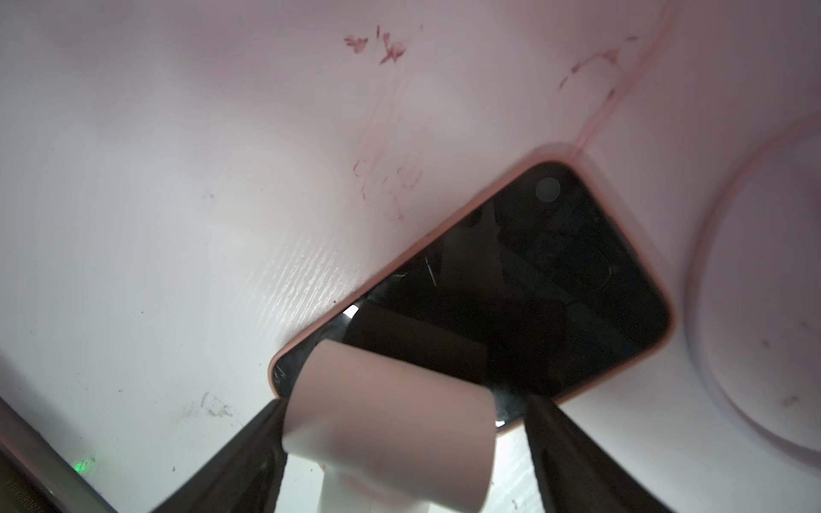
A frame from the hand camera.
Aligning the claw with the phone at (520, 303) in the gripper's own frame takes 42 mm right and 24 mm up.
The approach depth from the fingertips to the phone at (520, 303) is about 26 mm.
